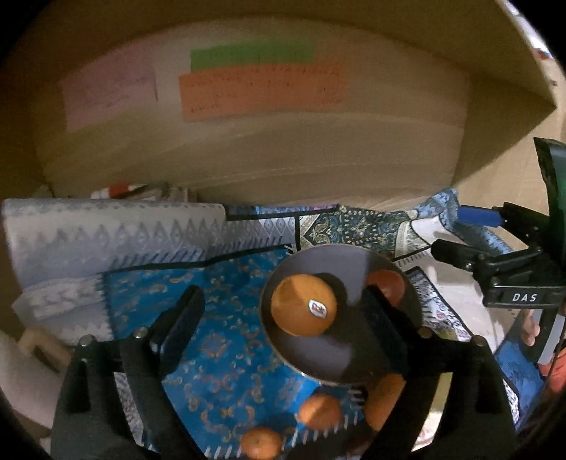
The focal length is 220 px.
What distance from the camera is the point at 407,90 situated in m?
0.24

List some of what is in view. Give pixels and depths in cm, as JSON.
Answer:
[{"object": "stickered orange", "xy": [303, 304], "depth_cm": 18.4}, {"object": "mandarins", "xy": [319, 411], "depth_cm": 12.7}]

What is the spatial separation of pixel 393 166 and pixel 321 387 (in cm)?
34.0

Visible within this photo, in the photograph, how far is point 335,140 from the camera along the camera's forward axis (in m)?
0.28

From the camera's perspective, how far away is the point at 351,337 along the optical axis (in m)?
0.21

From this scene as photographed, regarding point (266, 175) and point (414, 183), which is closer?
point (266, 175)

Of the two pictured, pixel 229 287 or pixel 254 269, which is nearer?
pixel 229 287

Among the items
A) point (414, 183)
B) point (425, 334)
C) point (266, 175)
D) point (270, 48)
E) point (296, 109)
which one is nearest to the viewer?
point (425, 334)

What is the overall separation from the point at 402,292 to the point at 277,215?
0.635ft

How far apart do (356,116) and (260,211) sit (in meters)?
0.19

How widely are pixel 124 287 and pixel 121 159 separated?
0.17m

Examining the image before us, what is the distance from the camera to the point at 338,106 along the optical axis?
0.25 metres

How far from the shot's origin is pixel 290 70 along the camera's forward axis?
0.21m

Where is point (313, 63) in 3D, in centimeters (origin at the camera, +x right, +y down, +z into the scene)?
(3.6, -20.0, 20.6)

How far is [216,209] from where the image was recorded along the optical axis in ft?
0.73

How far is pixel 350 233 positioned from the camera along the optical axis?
1.155 feet

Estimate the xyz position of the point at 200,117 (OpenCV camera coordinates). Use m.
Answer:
(-0.097, -0.129, 0.218)

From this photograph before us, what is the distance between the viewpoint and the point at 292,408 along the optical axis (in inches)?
5.91
